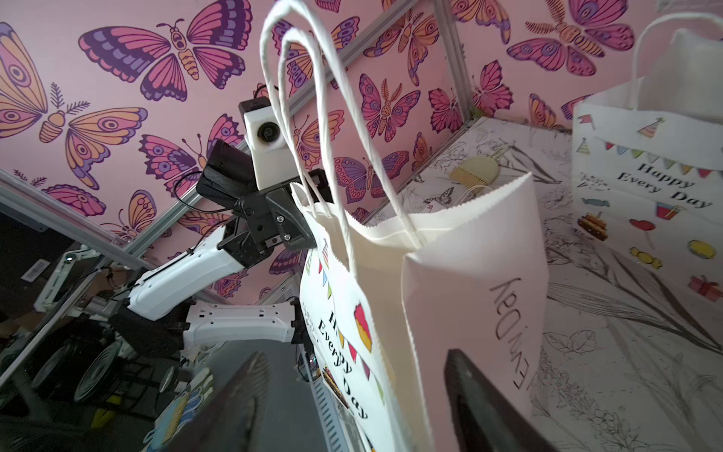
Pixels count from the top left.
I need to point straight at the bag @ (646, 157). How much left/right, how much up/down? Report lengths in inches. Positive means left and down.
(-13.8, -0.6)
how far away is the bag @ (646, 157) from the camera in this shot
Report lengths in inches.
12.1
